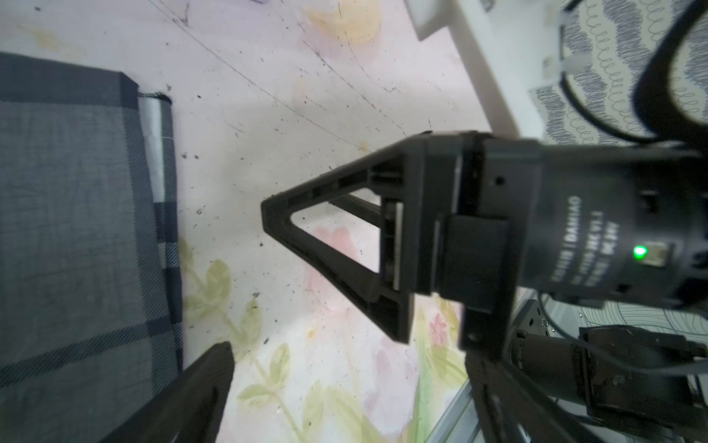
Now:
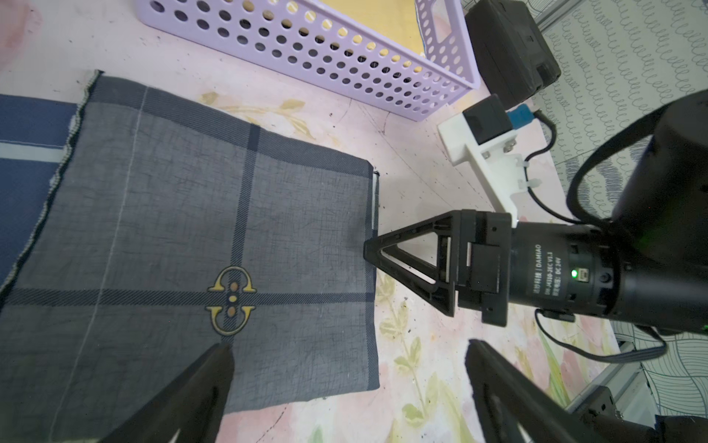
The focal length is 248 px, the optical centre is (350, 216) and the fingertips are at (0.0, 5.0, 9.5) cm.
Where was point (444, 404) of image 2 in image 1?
[336, 414]
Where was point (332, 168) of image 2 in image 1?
[7, 95]
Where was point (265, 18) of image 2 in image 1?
out of view
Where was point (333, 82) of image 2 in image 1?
out of view
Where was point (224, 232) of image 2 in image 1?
out of view
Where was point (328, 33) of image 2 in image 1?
out of view
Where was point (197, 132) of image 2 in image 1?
out of view
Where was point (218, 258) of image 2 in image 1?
out of view
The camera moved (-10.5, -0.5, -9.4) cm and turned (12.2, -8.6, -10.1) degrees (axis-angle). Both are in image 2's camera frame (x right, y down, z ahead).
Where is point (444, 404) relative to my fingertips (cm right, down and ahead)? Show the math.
Same point in image 1: (336, 414)
Lens distortion: small
Without the rotation = (336, 414) rotated by (-12.2, 8.6, 10.1) degrees = (327, 513)
Disparity in x = 327 − 444 = -117 px
Pixels from centre = 327 − 350 = -23 px
Depth = (focal length × move right − pixels from centre × move ahead) ÷ disparity = (248 × (-10.5) − (-23) × (-9.4)) ÷ (-117) = (-2604 − 216.2) ÷ (-117) = -2820.2 ÷ (-117) = 24.1 cm
Right of the camera ≈ 9.2 cm
Down from the camera ≈ 17.1 cm
Offset = (right, down, depth) − fingertips = (9.2, 17.1, 24.1) − (0.0, 5.0, 9.5) = (9.2, 12.1, 14.6) cm
Is that point where the fingertips would close? no
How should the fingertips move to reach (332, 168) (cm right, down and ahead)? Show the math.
Same point in image 1: (7, 95)
Lens distortion: small
Without the rotation = (7, 95) rotated by (-12.2, 8.6, 10.1) degrees = (134, 127)
Disparity in x = 134 − 332 = -198 px
Pixels from centre = 134 − 350 = -216 px
Depth = (focal length × move right − pixels from centre × move ahead) ÷ disparity = (248 × (-10.5) − (-216) × (-9.4)) ÷ (-198) = (-2604 − 2030.4) ÷ (-198) = -4634.4 ÷ (-198) = 23.4 cm
Right of the camera ≈ -1.7 cm
Down from the camera ≈ -4.2 cm
Offset = (right, down, depth) − fingertips = (-1.7, -4.2, 23.4) − (0.0, 5.0, 9.5) = (-1.7, -9.2, 13.9) cm
Is that point where the fingertips would close? no
